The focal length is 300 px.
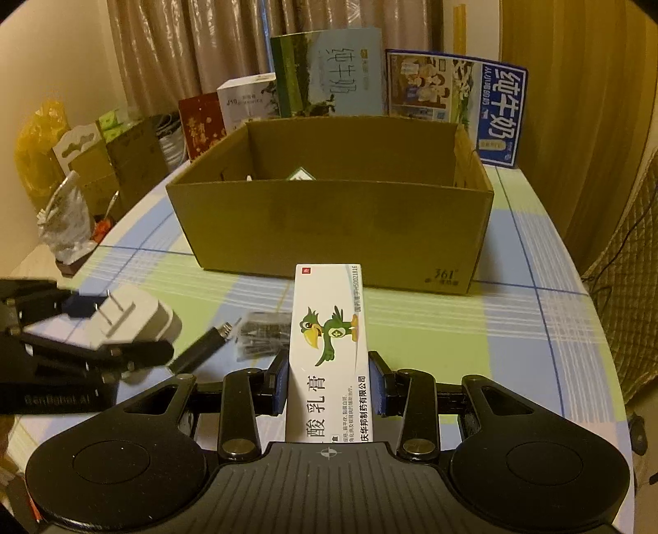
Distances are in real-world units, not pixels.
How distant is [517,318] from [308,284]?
258 mm

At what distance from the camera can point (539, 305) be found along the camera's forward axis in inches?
11.67

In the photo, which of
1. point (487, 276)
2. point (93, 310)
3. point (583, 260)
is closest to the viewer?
point (93, 310)

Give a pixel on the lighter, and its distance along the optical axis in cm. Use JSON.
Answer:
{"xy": [202, 353], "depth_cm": 28.7}

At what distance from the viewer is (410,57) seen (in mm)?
451

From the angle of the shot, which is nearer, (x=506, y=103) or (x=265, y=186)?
(x=265, y=186)

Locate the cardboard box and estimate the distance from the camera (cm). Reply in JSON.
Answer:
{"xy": [329, 230], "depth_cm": 29.5}

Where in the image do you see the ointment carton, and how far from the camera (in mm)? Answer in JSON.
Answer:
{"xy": [329, 349], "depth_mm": 135}

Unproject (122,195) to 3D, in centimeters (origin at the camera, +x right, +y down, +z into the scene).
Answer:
(-84.8, -36.4, 102.6)

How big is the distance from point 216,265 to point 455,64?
1.798 feet

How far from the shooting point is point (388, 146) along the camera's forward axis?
1.377 feet

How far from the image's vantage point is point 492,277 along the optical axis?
336mm

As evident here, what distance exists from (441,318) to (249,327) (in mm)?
193

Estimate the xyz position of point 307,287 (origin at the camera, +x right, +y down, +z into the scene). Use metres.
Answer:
(-0.010, 0.002, 0.156)

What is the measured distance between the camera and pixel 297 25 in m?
1.065

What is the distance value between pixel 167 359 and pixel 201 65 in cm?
169.6

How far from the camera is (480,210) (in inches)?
9.47

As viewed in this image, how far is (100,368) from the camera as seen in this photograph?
0.399 ft

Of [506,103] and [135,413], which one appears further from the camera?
[506,103]

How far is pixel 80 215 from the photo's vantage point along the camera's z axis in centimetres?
91.8
